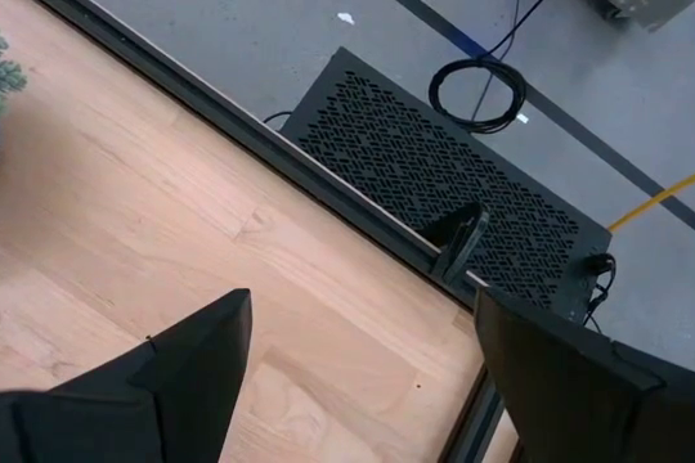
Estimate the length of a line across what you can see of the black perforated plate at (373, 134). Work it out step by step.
Actual size ≈ 59.0 cm
Opposite edges: (309, 90), (591, 287)
Size in pixels = √((591 − 309)² + (287 − 90)²) = 344 px
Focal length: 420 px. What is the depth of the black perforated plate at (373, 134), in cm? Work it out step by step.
Distance = focal length × actual size / size in pixels = 420 × 59.0 / 344 = 72.0 cm
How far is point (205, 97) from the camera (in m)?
0.336
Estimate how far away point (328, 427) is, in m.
0.315
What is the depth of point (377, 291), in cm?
34.7
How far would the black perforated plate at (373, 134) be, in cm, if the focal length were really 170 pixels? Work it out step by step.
Distance = focal length × actual size / size in pixels = 170 × 59.0 / 344 = 29.2 cm
